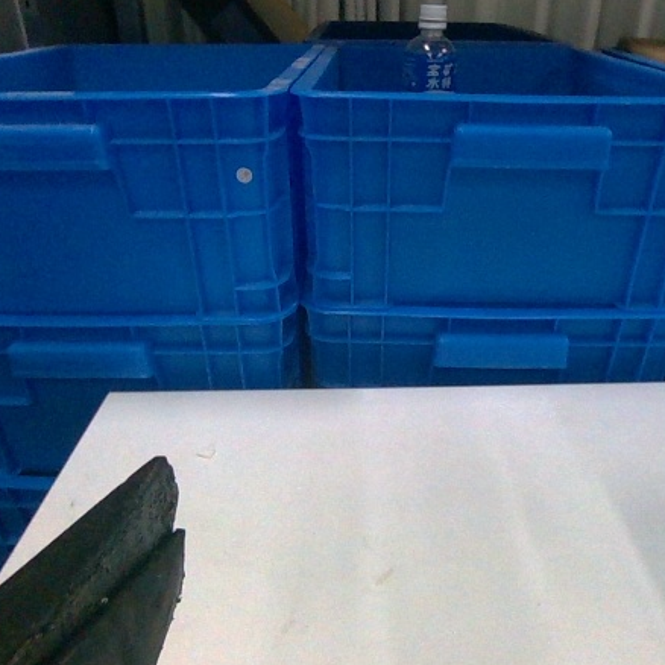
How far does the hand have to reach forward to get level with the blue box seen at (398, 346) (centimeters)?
34.9

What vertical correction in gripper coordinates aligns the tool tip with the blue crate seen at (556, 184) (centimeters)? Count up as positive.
-5.2

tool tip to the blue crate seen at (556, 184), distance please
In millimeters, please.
374

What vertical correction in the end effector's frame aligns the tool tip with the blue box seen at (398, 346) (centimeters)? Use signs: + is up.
-18.4

